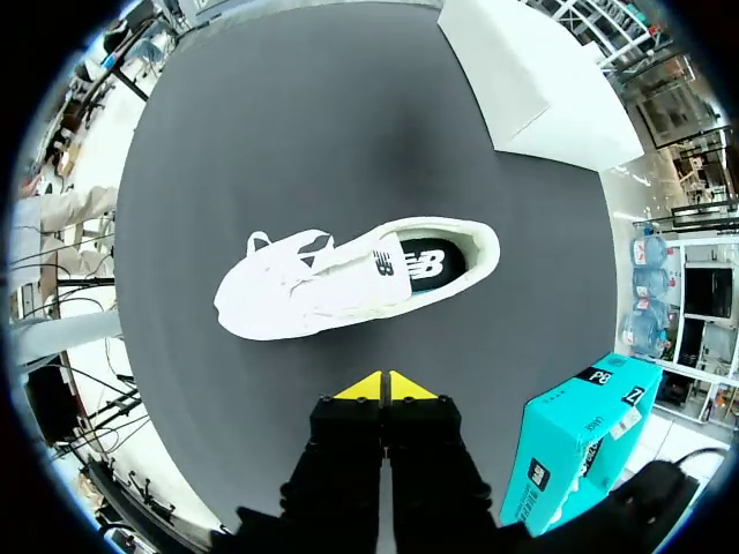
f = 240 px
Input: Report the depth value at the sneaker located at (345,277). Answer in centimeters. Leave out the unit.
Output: 19.0
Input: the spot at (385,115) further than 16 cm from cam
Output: Yes.
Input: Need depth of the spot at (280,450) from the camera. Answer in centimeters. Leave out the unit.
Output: 26.8
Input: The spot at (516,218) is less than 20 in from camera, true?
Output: Yes.
